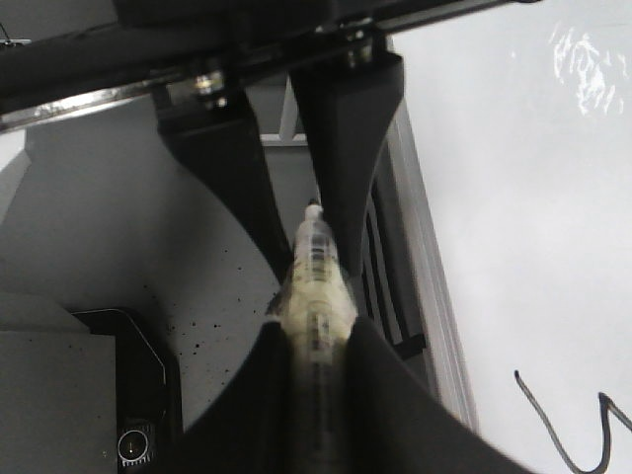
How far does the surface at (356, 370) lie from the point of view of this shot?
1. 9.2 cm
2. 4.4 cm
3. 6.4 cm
1.
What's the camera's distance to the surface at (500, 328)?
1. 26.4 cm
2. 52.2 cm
1.
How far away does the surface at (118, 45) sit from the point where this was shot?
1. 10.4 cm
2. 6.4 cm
1.
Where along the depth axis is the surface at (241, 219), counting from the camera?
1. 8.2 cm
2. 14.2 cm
2.
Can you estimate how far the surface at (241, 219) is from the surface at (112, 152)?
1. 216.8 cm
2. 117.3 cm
2.
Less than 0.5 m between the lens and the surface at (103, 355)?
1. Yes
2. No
2.
